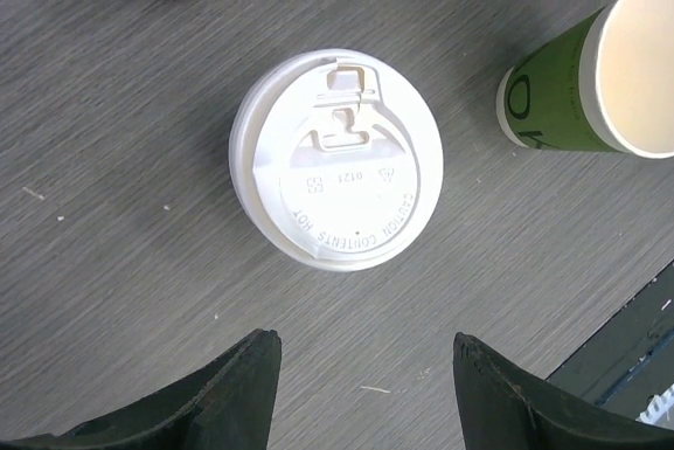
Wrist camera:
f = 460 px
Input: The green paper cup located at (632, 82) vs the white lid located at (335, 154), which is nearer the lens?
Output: The white lid, it seems.
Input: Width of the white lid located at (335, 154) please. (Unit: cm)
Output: 8.4 centimeters
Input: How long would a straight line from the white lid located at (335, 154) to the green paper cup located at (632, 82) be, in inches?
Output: That's roughly 6.1 inches.
